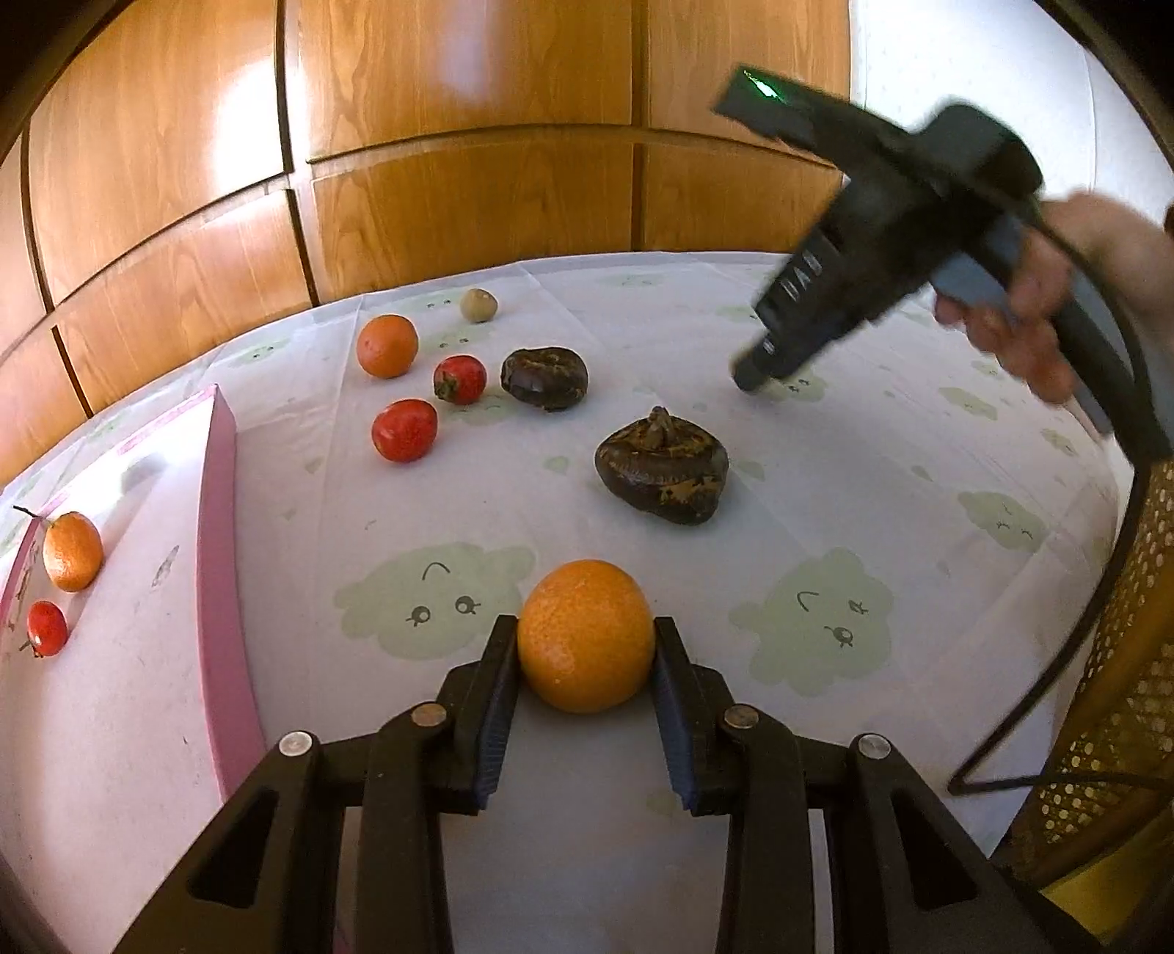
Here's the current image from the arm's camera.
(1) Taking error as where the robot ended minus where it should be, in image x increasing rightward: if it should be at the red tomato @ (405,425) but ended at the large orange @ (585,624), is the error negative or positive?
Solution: positive
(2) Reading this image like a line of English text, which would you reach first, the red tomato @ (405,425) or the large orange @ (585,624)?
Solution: the red tomato
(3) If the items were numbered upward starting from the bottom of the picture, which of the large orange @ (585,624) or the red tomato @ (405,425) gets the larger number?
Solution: the red tomato
